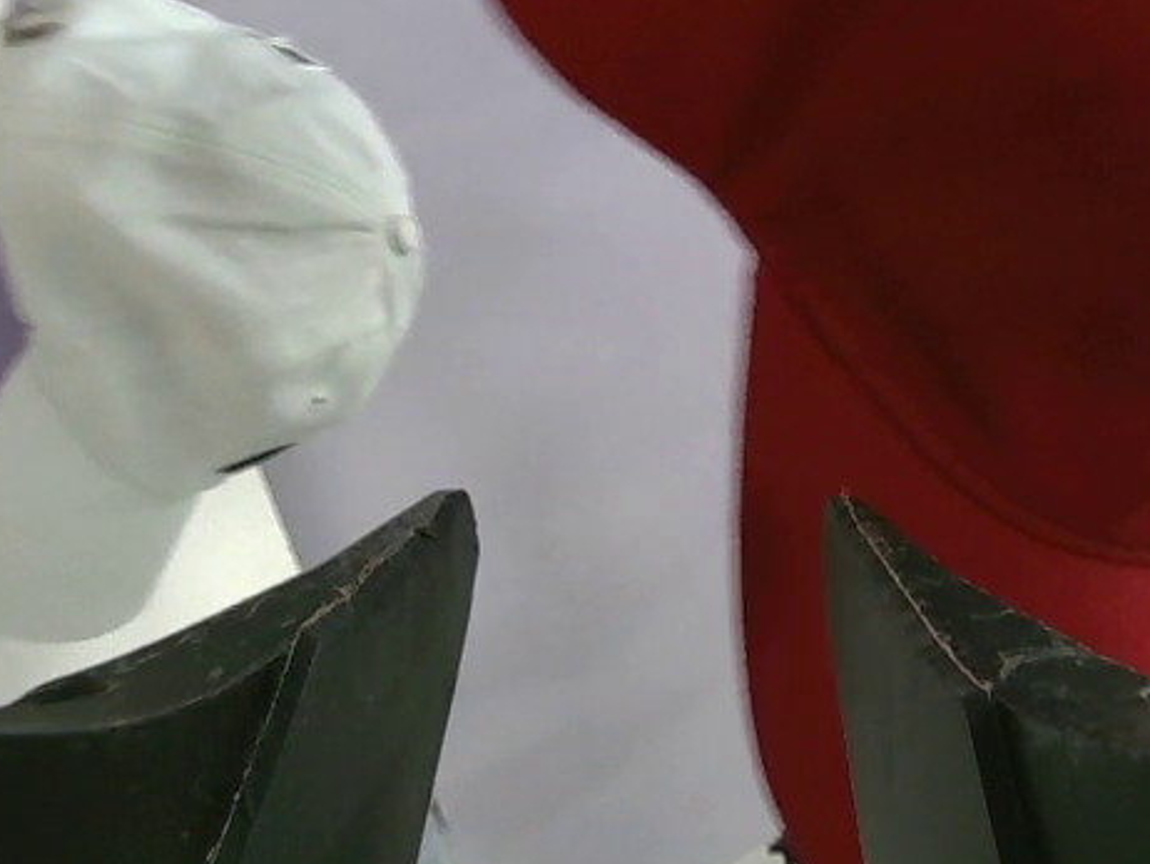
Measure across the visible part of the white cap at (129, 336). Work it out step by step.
True span ≈ 25.5 cm
Edge pixels: (4, 633), (257, 36)
Span in the image = √((257 - 4)² + (633 - 36)²) = 648 px
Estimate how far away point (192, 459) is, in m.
0.38
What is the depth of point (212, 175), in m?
0.33
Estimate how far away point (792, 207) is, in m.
0.15
